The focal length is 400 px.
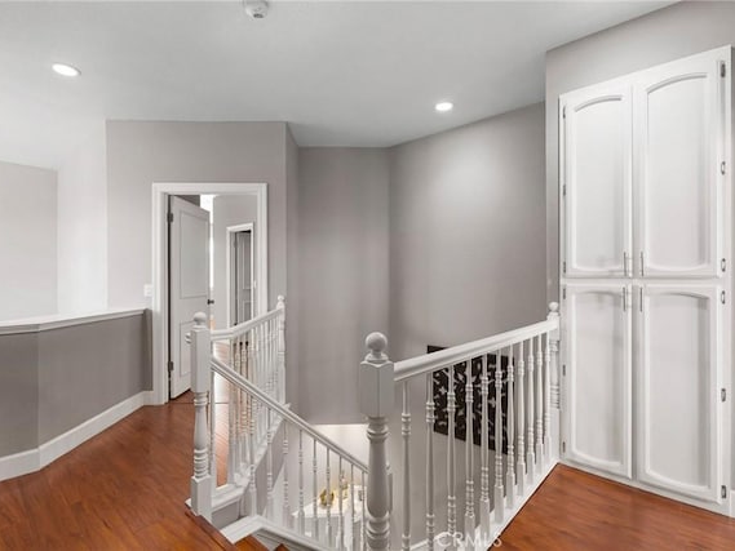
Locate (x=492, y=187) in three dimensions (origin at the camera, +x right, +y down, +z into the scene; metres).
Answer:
(1.20, -0.84, 3.85)

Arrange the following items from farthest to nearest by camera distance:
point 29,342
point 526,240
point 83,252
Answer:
point 83,252
point 526,240
point 29,342

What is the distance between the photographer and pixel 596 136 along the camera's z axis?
244cm

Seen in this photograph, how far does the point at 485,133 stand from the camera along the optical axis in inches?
153

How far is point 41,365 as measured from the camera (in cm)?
246

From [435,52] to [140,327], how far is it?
3.37 m

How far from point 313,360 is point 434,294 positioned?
159 centimetres

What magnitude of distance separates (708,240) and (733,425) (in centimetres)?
92

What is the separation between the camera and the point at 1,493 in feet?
7.15

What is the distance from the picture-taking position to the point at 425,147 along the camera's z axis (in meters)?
4.41

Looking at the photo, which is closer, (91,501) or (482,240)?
(91,501)

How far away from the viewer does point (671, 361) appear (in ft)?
7.08

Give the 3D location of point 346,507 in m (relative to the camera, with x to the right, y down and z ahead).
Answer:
(-0.29, 3.28, 5.60)

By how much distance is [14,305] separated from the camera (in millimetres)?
4658

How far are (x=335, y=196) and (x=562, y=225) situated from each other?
2.77 meters

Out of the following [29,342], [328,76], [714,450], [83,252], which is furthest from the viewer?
[83,252]

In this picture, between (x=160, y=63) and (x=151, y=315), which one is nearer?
(x=160, y=63)

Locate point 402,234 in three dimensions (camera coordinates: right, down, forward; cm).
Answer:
(41, -48, 469)

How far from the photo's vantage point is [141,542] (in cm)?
180

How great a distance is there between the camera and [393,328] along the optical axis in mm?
4815

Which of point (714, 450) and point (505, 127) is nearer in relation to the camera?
point (714, 450)

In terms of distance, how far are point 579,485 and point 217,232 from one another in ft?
22.4

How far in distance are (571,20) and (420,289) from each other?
2.80 metres
